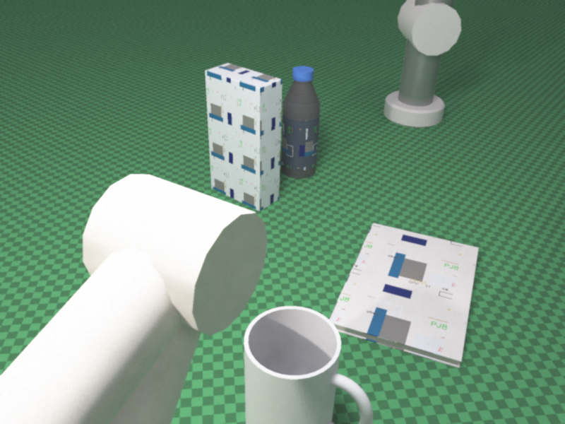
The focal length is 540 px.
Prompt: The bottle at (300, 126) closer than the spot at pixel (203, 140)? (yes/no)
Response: Yes

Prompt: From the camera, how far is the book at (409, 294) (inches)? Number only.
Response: 23.9

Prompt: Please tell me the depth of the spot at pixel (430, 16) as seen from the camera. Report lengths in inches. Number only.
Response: 35.7

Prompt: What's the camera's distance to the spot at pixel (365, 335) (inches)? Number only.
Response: 22.1

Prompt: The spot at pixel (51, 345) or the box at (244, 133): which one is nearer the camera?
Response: spot at pixel (51, 345)

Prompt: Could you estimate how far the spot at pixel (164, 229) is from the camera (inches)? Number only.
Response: 8.9

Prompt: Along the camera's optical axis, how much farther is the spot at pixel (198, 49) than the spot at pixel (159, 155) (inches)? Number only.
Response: 19.6

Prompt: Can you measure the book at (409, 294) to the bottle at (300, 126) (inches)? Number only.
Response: 12.2

